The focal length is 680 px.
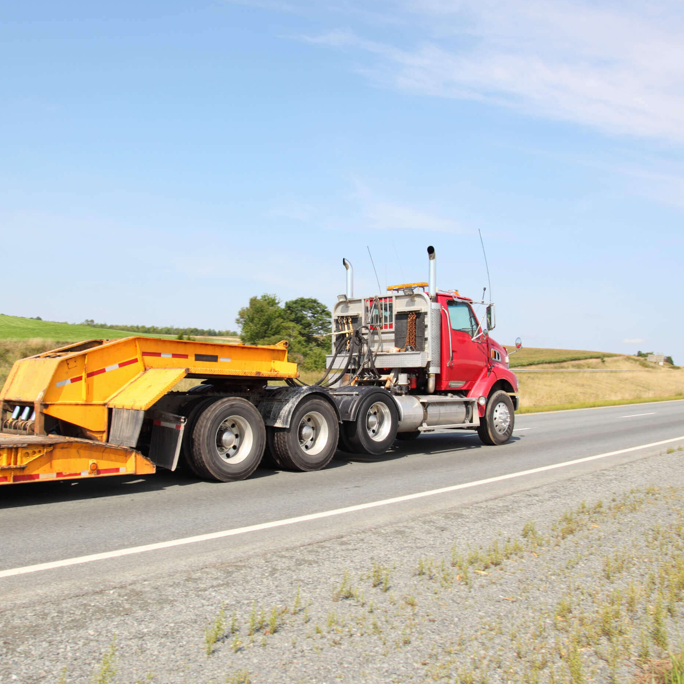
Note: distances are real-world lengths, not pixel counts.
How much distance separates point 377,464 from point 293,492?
282 cm

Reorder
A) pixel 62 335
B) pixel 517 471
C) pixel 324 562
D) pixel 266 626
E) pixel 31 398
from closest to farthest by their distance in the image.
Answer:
1. pixel 266 626
2. pixel 324 562
3. pixel 31 398
4. pixel 517 471
5. pixel 62 335

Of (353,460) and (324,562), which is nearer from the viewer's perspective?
(324,562)

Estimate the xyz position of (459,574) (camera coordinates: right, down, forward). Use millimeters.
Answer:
(848, 1685, 4912)

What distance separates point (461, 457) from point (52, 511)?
676 centimetres

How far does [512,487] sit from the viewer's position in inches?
334

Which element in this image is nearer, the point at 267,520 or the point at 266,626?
the point at 266,626

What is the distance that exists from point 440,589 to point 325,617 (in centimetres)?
94

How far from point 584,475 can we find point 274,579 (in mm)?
6149

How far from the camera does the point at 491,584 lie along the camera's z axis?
4.72 meters

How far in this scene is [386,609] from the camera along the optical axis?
4.18m

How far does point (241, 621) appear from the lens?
12.9 ft

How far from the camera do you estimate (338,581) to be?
15.4ft

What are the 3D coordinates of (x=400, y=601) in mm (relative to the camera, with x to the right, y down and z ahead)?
(375, 1656, 4324)

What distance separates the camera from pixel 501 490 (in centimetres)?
826

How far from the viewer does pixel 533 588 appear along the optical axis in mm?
4641

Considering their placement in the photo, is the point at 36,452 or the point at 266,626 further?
the point at 36,452

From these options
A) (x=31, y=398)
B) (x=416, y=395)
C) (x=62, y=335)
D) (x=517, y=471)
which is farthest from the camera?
(x=62, y=335)

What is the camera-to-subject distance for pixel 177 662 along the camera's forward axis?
342 centimetres

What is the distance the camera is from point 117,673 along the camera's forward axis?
329 cm

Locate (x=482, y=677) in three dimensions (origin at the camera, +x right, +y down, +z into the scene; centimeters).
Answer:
(68, 163, 330)

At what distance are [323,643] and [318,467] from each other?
607 cm

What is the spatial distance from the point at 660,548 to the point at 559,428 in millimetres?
11658
